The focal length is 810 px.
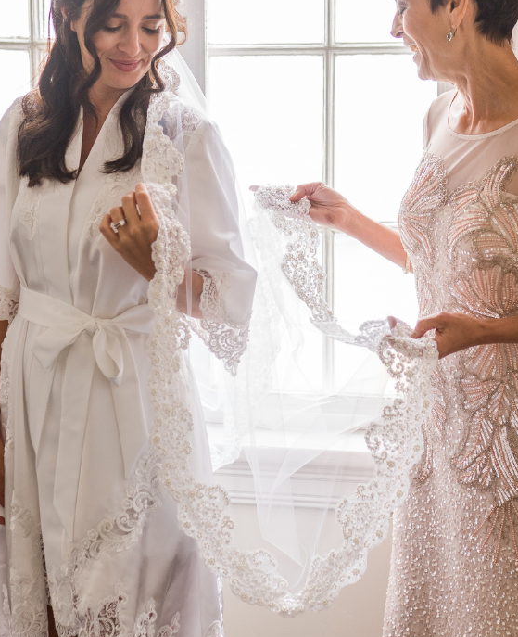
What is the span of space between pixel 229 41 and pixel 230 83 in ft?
0.33

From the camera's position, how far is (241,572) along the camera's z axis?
129 cm

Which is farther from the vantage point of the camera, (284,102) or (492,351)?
(284,102)

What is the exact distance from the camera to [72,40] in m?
1.49

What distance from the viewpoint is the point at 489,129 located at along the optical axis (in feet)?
4.56

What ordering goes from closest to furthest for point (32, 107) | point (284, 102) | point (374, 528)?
point (374, 528) < point (32, 107) < point (284, 102)

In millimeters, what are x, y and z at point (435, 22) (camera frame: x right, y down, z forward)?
(298, -499, 1379)

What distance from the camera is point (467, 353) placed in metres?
1.37

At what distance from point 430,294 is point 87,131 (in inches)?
27.2

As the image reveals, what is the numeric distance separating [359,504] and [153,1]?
36.5 inches

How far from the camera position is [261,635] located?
1920 mm

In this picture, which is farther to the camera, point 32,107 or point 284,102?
point 284,102

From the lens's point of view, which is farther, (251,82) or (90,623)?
(251,82)

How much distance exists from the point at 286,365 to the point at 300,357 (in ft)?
0.10

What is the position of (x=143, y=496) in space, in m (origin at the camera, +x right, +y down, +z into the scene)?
(-0.20, 0.30, 1.37)

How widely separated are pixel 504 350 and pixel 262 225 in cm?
52

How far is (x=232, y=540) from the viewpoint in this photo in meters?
1.30

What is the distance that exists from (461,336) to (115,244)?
0.57 metres

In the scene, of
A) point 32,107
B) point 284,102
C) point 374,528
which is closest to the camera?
point 374,528

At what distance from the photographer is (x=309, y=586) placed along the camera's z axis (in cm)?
130

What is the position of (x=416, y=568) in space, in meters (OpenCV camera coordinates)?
(0.28, 0.45, 1.43)

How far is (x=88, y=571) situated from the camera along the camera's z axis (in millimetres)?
1353

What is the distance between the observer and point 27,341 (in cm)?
147
